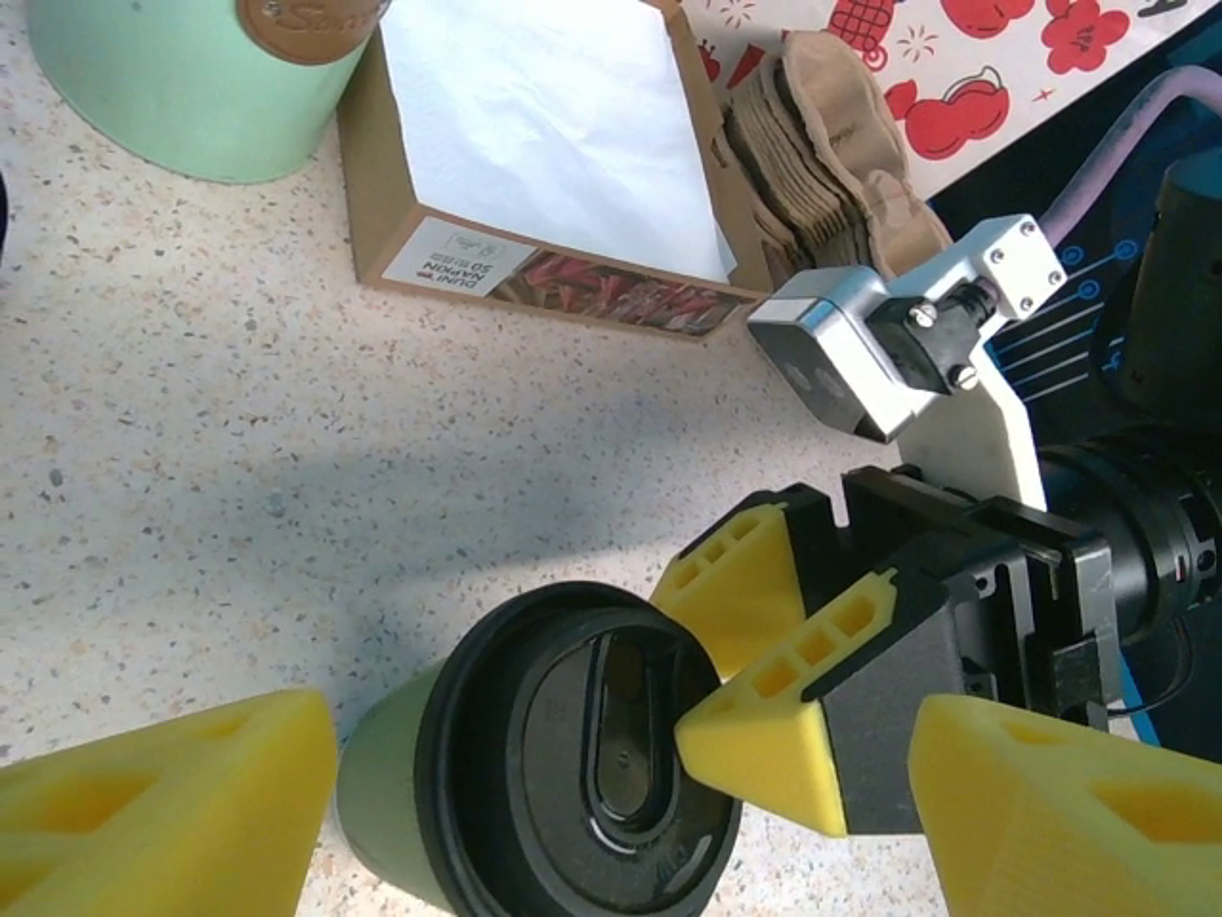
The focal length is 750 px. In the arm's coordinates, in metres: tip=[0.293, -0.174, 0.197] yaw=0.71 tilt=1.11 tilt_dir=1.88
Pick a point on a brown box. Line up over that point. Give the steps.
Brown box: pixel (451, 256)
Spot straight below the gripper: (401, 771)
Error right in the image ≈ 0.025 m
Error up in the image ≈ 0.204 m
Image right, in the arm's axes = (cos(yaw), sin(yaw)) = (cos(0.71), sin(0.71)) = (0.758, 0.652)
Image up, in the arm's axes = (-sin(yaw), cos(yaw)) = (-0.652, 0.758)
Move = error right * image right + error up * image up = 0.025 * (0.758, 0.652) + 0.204 * (-0.652, 0.758) = (-0.114, 0.171) m
New position = tip + move = (0.293, -0.174) + (-0.114, 0.171) = (0.179, -0.003) m
Length of the move = sqrt((-0.114)^2 + 0.171^2) = 0.206 m
Lined up before the move (within 0.02 m)? 0.206 >= 0.02, so no
